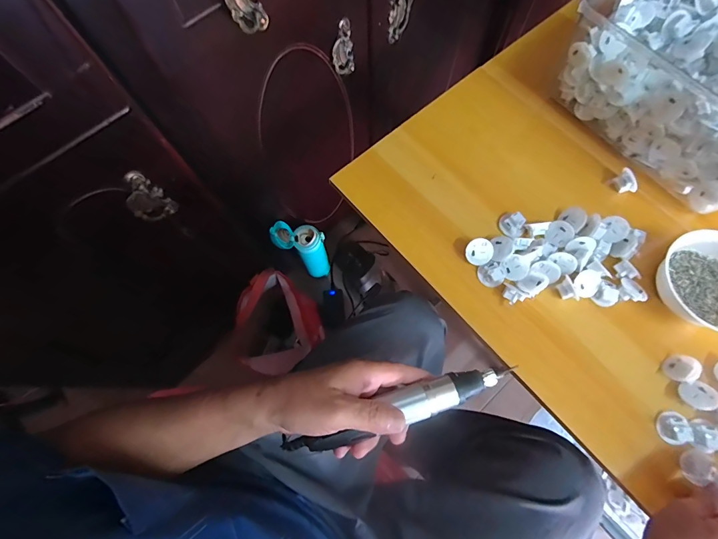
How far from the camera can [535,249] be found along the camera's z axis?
1.485 ft

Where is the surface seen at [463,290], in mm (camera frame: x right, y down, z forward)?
(129, 26, 456)

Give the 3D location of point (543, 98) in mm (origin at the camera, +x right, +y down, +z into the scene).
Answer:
(257, -238, 515)

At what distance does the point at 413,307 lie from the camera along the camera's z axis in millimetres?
485

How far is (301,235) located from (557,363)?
0.556m

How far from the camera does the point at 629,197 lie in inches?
19.23

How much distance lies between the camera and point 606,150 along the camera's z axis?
0.504m

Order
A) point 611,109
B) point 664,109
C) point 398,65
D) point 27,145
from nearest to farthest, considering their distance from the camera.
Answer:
1. point 27,145
2. point 664,109
3. point 611,109
4. point 398,65

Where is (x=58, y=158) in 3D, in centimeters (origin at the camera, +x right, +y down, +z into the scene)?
(-27.7, -10.2, 34.1)

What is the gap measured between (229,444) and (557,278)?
399 millimetres

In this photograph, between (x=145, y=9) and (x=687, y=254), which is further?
(x=687, y=254)

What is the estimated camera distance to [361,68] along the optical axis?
59.7 cm

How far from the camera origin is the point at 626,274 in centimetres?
43.9

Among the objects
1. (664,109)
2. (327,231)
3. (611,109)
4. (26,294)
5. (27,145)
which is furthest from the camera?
(327,231)

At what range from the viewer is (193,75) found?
1.423 feet

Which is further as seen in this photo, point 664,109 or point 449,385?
point 664,109

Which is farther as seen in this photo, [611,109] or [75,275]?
[75,275]

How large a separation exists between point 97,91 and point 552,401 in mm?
540

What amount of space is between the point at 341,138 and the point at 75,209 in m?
0.462

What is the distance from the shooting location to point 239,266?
36.67 inches

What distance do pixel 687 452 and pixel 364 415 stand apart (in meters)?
0.362

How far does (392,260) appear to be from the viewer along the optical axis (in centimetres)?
97.2

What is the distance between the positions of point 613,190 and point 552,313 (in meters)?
0.197
